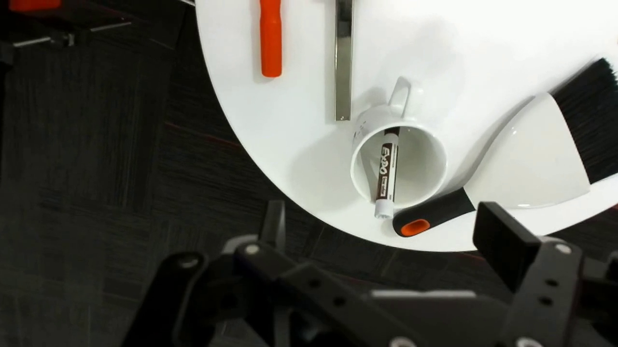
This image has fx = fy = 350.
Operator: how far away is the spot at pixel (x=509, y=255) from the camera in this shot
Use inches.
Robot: 5.2
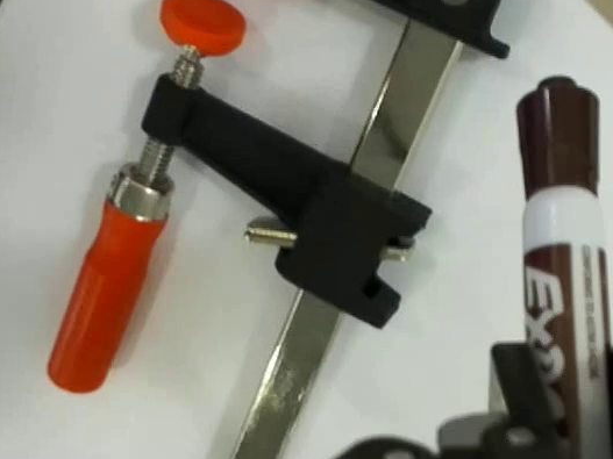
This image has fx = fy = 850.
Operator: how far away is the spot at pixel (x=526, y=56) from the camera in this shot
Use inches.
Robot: 10.3
